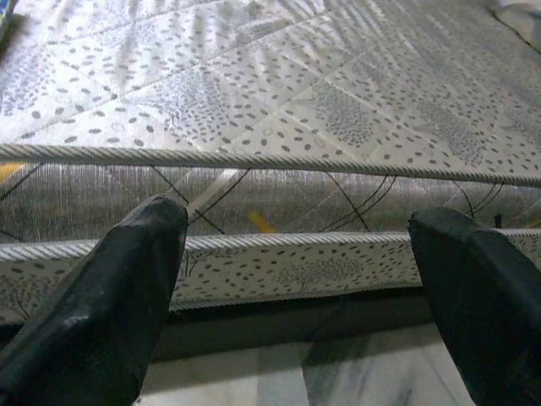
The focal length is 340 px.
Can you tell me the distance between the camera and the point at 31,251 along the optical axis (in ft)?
0.81

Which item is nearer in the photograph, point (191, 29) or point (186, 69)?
point (186, 69)

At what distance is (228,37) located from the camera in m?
0.41

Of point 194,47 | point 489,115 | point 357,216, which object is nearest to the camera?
point 357,216

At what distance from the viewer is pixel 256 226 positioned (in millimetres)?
297

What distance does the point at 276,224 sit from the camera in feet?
0.99

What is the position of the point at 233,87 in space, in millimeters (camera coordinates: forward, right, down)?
(342, -38, -112)

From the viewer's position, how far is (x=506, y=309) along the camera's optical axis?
0.06 m

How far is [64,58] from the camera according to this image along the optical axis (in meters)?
0.30

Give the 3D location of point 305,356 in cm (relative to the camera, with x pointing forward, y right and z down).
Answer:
(62.0, 6.1, 28.2)

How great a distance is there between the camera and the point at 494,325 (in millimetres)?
65

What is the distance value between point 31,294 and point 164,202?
281 millimetres

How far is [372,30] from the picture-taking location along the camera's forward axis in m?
0.55

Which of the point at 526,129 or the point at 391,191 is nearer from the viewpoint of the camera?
the point at 391,191

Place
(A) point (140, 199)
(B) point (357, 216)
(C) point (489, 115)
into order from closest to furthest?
(A) point (140, 199), (B) point (357, 216), (C) point (489, 115)

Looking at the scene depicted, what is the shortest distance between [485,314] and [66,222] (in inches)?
10.27

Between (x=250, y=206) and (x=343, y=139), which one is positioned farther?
(x=343, y=139)

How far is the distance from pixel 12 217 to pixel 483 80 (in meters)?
0.64

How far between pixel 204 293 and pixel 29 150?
0.20 metres

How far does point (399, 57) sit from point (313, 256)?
35.3 cm

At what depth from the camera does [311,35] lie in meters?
0.47

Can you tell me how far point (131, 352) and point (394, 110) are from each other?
0.40 m

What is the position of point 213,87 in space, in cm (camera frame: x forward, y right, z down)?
(33.3, -5.7, -10.9)
